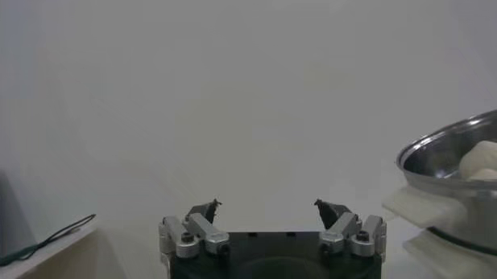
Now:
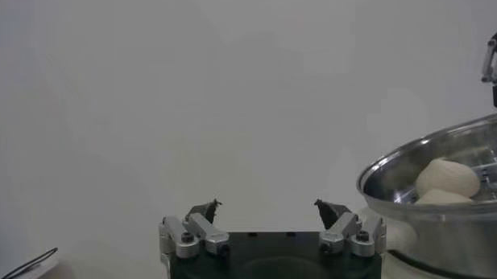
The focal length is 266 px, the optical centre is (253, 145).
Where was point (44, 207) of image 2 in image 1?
[83, 176]
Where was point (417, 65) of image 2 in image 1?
[464, 43]
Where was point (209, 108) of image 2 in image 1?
[241, 85]
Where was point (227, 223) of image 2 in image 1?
[255, 200]
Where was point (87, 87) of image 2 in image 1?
[123, 61]
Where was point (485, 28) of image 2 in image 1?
out of view
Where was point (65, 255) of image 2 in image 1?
[102, 222]
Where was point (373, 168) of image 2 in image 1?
[414, 147]
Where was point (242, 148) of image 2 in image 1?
[272, 126]
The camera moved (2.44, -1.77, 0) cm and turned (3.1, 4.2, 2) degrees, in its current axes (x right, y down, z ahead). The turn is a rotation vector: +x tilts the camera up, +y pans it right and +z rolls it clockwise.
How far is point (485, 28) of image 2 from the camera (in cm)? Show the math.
Match in image 1: out of view, so can't triangulate
Estimated depth ≈ 61.9 cm
